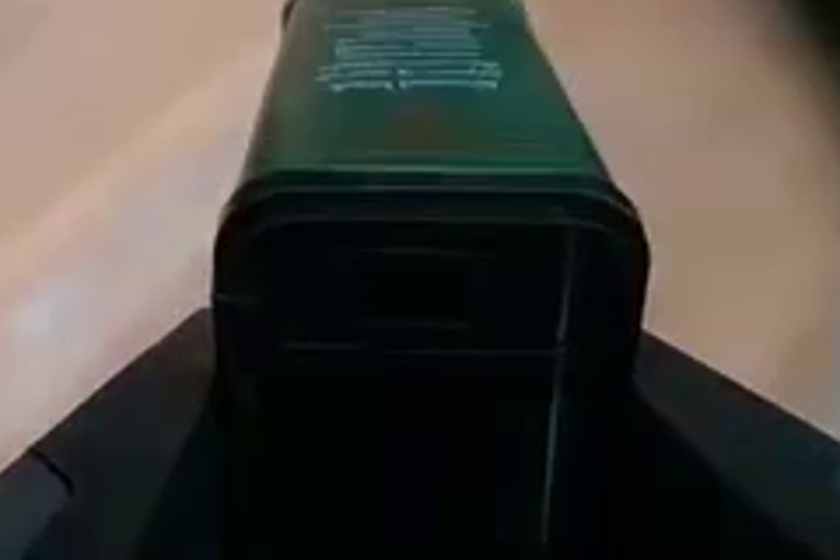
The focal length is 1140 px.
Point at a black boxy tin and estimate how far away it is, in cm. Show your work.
Location: (432, 239)
Opposite edges: (218, 385), (621, 385)
Span in the image = 621 - 218 = 403 px
True span ≈ 3.0 cm
Depth = focal length * true span / span in the image = 1140 * 3.0 / 403 = 8.5 cm
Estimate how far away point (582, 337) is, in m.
0.080
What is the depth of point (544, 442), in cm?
8.2
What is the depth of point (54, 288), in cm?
37.5
